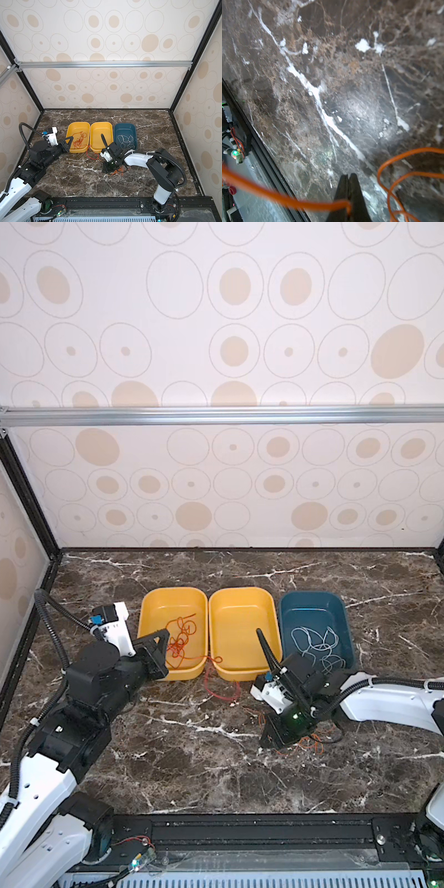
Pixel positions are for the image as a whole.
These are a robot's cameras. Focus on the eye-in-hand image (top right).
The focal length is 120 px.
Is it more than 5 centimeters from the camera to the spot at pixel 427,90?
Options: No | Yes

Yes

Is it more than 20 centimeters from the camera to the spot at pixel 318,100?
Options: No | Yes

No

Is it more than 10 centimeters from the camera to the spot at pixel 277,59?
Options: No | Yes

Yes

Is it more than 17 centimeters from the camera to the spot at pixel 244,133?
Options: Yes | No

Yes

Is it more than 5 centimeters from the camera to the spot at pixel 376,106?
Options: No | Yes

Yes

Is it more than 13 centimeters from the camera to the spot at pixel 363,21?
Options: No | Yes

No

